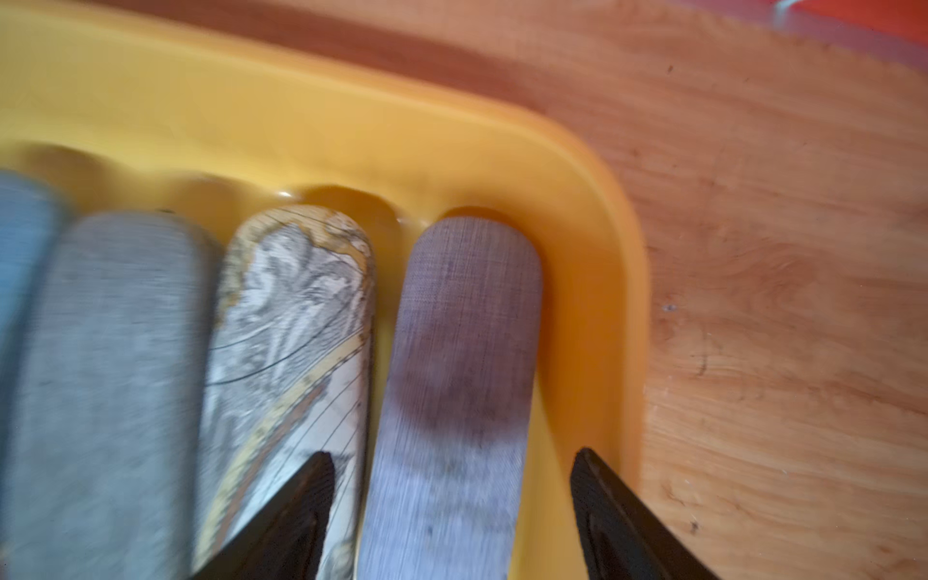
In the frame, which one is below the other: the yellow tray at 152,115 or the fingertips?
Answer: The fingertips.
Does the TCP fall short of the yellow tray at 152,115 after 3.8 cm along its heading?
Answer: Yes.
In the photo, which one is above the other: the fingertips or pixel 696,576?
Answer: The fingertips.
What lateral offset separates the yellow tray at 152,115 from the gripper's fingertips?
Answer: Left: 12.4 cm.
